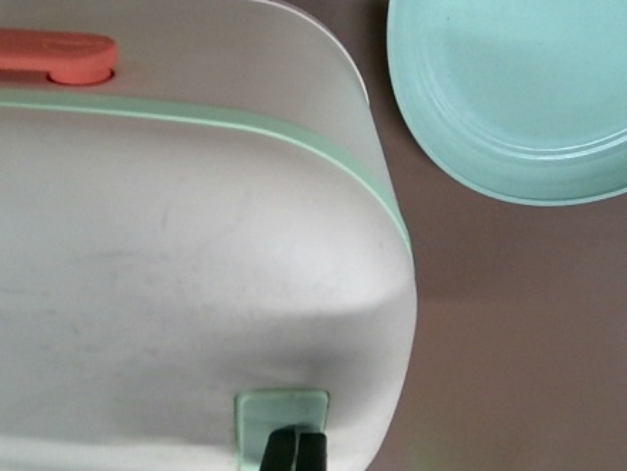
| closer one (the spot at pixel 447,359, the spot at pixel 312,362) | The spot at pixel 312,362 |
| the spot at pixel 27,393 z-depth | 14.3 centimetres |
| the spot at pixel 272,463 / the spot at pixel 27,393 distance | 6.7 centimetres |
| distance camera to the spot at pixel 204,352 | 13.6 centimetres |
